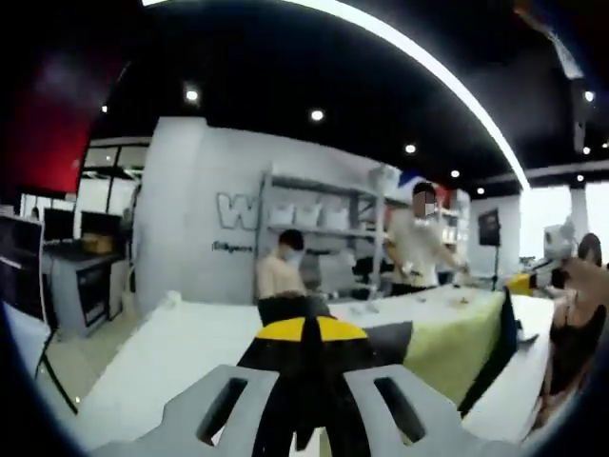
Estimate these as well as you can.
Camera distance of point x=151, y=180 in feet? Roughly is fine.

6

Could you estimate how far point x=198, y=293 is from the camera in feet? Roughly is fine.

6

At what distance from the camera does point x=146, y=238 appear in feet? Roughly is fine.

6

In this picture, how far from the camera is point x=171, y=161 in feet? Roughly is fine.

6

